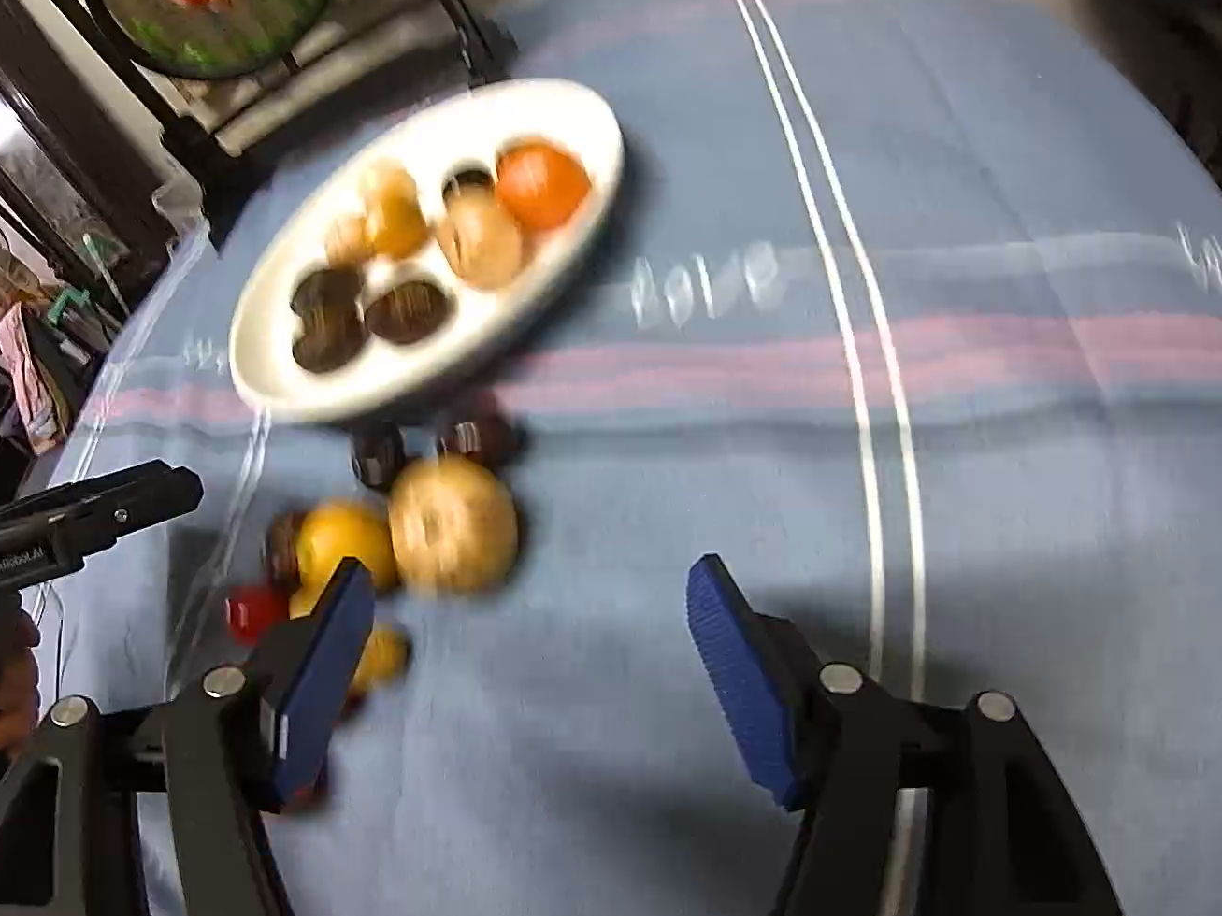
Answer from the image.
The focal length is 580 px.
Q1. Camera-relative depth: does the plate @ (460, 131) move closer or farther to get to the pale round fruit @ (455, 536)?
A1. Closer.

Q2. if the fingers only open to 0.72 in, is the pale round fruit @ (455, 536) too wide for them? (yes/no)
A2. Yes.

